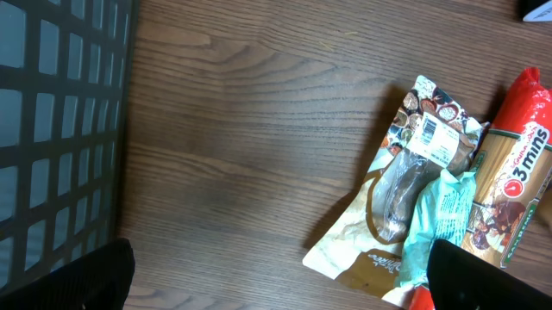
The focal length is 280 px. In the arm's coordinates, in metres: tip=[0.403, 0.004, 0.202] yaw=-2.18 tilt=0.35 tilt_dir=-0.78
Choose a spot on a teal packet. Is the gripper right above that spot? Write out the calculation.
Teal packet: at (445, 198)
Spot straight below the gripper: (264, 165)
Offset right in the image ≈ 0.169 m
Offset up in the image ≈ -0.024 m
Image right, in the arm's axes = (cos(yaw), sin(yaw)) = (cos(-2.18), sin(-2.18)) = (-0.572, -0.820)
Image up, in the arm's axes = (-sin(yaw), cos(yaw)) = (0.820, -0.572)
Move = offset right * image right + offset up * image up = 0.169 * (-0.572, -0.820) + (-0.024) * (0.820, -0.572) = (-0.116, -0.125) m
New position = tip + move = (0.403, 0.004) + (-0.116, -0.125) = (0.287, -0.121) m
Distance to move = sqrt((-0.116)^2 + (-0.125)^2) = 0.171 m
Lined up (within 0.02 m)? 0.171 >= 0.02, so no
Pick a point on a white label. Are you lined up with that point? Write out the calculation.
White label: at (434, 141)
Spot straight below the gripper: (264, 165)
Offset right in the image ≈ 0.162 m
Offset up in the image ≈ 0.029 m
Image right, in the arm's axes = (cos(yaw), sin(yaw)) = (cos(-2.18), sin(-2.18)) = (-0.572, -0.820)
Image up, in the arm's axes = (-sin(yaw), cos(yaw)) = (0.820, -0.572)
Move = offset right * image right + offset up * image up = 0.162 * (-0.572, -0.820) + 0.029 * (0.820, -0.572) = (-0.069, -0.149) m
New position = tip + move = (0.403, 0.004) + (-0.069, -0.149) = (0.334, -0.145) m
Distance to move = sqrt((-0.069)^2 + (-0.149)^2) = 0.164 m
Lined up (within 0.02 m)? 0.164 >= 0.02, so no
